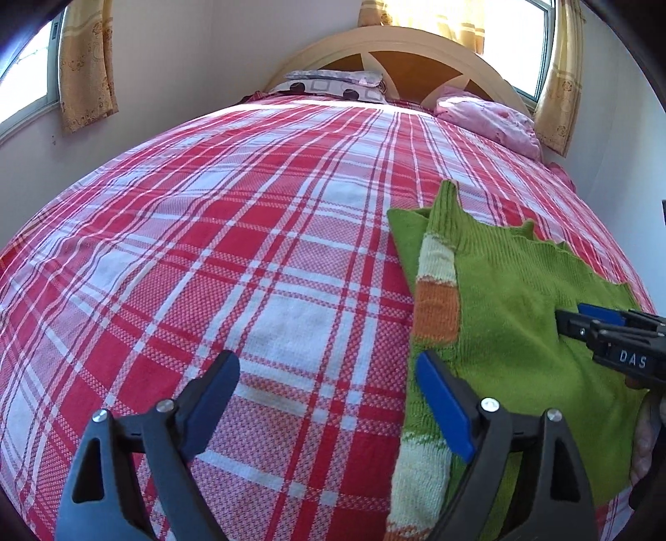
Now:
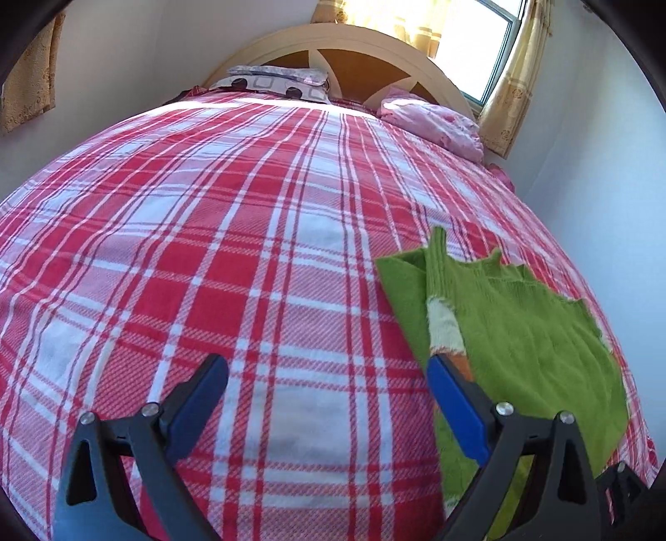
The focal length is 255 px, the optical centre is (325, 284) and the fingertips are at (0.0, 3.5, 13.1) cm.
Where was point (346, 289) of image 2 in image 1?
[358, 235]
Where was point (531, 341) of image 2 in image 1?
[554, 301]
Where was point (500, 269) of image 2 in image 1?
[533, 238]
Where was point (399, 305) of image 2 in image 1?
[401, 247]
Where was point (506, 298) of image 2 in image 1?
[532, 257]
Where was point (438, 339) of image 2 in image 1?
[423, 269]
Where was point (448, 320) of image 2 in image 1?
[439, 254]
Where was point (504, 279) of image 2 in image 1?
[533, 242]
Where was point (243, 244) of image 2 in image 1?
[275, 201]
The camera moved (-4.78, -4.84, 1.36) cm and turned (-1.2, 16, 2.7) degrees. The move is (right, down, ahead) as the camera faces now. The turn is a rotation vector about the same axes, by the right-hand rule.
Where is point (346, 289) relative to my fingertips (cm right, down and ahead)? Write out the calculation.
Same point in image 1: (358, 235)
Lens distortion: small
Corrected for the turn = (358, 235) rotated by (1.2, -16, -2.7) degrees = (284, 229)
Shift in x = 284 − 346 = -62 px
Pixels from centre = 284 − 325 = -41 px
Depth = (focal length × move right − pixels from centre × move ahead) ÷ shift = (255 × (-4.78) − (-41) × 1.36) ÷ (-62) = (-1218.9 − (-55.76)) ÷ (-62) = -1163.14 ÷ (-62) = 18.8 cm
Right of the camera = (x − centre x) × depth ÷ focal length = (346 − 325) × 18.8 ÷ 255 = 1.5 cm
Down from the camera = (y − centre y) × depth ÷ focal length = (289 − 284) × 18.8 ÷ 255 = 0.4 cm
From the fingertips = (right, down, depth) − fingertips = (1.5, 0.4, 18.8) − (0.0, 3.5, 13.1) = (1.5, -3.1, 5.7) cm
Between the fingers? no
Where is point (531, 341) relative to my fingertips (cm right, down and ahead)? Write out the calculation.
Same point in image 1: (554, 301)
Lens distortion: large, but it has little effect on this depth
Corrected for the turn = (554, 301) rotated by (1.2, -16, -2.7) degrees = (449, 286)
Shift in x = 449 − 531 = -82 px
Pixels from centre = 449 − 325 = 124 px
Depth = (focal length × move right − pixels from centre × move ahead) ÷ shift = (255 × (-4.78) − 124 × 1.36) ÷ (-82) = (-1218.9 − 168.64) ÷ (-82) = -1387.54 ÷ (-82) = 16.9 cm
Right of the camera ≈ 18.5 cm
Down from the camera ≈ 5.2 cm
From the fingertips = (right, down, depth) − fingertips = (18.5, 5.2, 16.9) − (0.0, 3.5, 13.1) = (18.5, 1.7, 3.8) cm
Between the fingers? no
